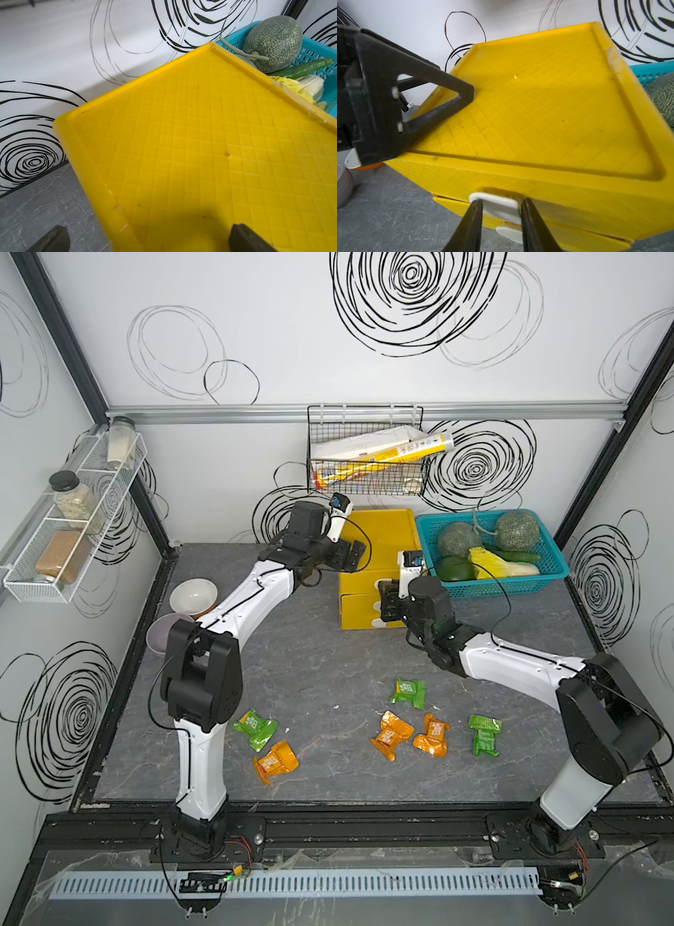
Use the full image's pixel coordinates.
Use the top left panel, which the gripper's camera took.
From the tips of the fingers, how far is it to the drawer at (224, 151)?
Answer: ~7.4 centimetres.
